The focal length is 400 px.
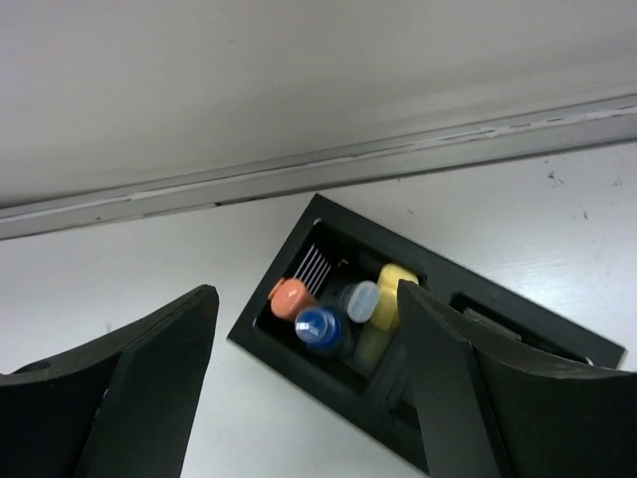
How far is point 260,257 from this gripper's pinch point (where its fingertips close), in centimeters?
24.2

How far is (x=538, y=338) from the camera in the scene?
202mm

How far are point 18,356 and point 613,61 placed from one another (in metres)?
0.629

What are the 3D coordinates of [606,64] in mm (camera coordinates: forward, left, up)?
(330, -243, 151)

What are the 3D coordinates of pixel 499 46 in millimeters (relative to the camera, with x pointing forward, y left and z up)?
(294, -135, 147)

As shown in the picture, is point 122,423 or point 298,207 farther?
point 298,207

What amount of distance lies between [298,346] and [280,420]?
141 millimetres

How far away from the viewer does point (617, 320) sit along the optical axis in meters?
0.310

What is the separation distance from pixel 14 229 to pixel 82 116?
0.238m

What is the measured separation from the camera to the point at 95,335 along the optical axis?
39.6 cm

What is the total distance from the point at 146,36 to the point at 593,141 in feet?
1.280

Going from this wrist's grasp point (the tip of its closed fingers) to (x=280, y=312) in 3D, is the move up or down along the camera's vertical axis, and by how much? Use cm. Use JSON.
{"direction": "down", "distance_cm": 2.0}

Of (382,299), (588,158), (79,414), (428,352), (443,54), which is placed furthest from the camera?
(588,158)

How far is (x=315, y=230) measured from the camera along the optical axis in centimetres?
24.8

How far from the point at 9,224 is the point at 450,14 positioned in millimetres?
527

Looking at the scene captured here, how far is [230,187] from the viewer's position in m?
0.425

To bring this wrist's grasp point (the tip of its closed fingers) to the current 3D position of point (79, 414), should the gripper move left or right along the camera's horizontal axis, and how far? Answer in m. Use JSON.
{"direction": "left", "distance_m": 0.035}

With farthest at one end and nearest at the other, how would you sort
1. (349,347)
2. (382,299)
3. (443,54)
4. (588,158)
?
(588,158), (443,54), (349,347), (382,299)

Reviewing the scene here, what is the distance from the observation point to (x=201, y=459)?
341 mm

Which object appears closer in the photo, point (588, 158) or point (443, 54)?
point (443, 54)

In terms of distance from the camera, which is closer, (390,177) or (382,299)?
(382,299)

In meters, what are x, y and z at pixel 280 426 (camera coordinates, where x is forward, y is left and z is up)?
(0.336, 0.035, -0.159)

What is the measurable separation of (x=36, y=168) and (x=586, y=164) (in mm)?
539

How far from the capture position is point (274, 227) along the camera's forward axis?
391mm

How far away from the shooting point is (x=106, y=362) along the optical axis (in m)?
0.077

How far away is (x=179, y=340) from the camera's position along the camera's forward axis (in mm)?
110

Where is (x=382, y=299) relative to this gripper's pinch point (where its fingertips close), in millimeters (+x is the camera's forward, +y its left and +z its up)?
(77, -41, -14)
